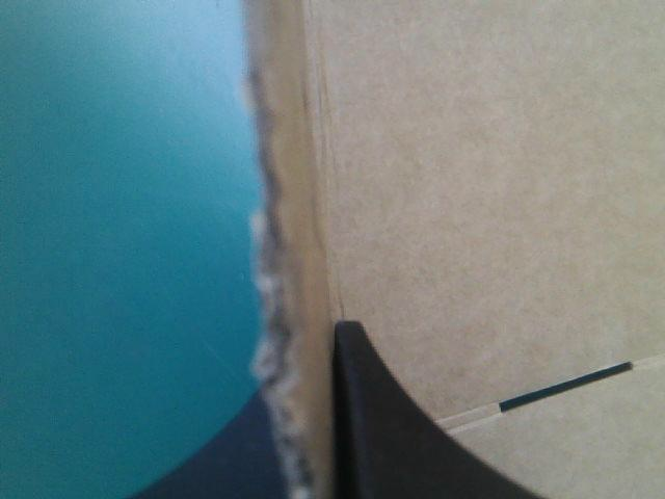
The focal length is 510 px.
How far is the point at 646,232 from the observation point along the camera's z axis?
0.770 feet

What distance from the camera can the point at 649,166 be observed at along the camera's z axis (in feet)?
0.775

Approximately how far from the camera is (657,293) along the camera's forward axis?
232 millimetres

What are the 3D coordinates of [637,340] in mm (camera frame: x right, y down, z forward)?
(139, 52, 233)

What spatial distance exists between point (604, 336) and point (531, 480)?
7.4cm

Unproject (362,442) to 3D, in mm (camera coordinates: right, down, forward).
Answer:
(5, 30, 71)

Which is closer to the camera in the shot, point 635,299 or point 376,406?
point 376,406

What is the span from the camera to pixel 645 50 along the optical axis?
241mm

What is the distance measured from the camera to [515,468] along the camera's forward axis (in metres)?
0.240

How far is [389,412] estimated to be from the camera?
7.9 cm

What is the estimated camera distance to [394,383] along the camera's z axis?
8.7 cm

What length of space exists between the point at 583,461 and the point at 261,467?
0.225 metres

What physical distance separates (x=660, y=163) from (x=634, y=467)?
13.6 centimetres

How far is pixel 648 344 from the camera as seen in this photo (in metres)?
0.232

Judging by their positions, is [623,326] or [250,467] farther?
[623,326]

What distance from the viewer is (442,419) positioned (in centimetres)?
24.6

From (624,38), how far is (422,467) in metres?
0.249

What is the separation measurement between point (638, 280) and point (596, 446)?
7.8 centimetres

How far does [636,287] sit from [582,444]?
0.075m

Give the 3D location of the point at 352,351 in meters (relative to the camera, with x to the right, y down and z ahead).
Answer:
(0.005, 0.025, 0.100)

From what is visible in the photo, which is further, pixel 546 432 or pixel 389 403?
pixel 546 432
